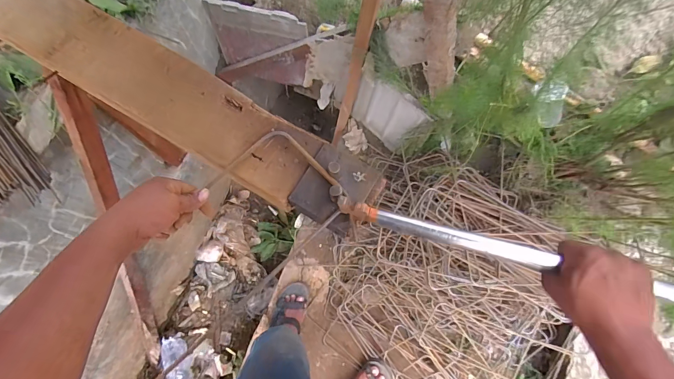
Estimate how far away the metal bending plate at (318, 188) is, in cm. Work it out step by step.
Edge pixels: (357, 157), (315, 222)
Physical span ≈ 10.2 cm
Span in the image = √((357 - 315)² + (222 - 157)²) = 77 px
Focal length ≈ 340 px
Distance = focal length · physical span / span in the image = 340 · 10.2 / 77 = 45.0 cm
